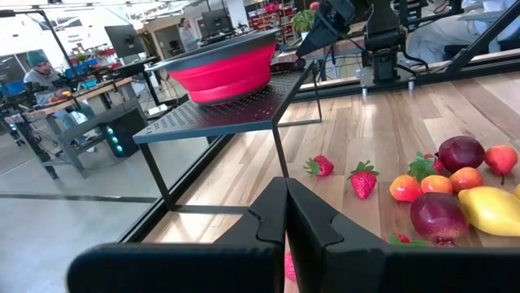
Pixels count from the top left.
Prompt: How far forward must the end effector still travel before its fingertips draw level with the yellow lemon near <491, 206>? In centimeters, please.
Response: 11.8

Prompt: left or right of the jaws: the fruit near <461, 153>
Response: right

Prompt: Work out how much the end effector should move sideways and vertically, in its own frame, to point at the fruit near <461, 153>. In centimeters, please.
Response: 24.4 right, 6.4 down

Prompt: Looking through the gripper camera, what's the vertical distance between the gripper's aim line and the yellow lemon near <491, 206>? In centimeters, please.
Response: 8.0 down

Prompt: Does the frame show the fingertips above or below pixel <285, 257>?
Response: above

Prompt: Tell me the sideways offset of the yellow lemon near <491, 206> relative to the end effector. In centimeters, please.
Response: 20.8 right

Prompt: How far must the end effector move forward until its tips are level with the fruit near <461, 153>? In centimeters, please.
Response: 21.6

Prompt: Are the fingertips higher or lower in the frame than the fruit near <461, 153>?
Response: lower

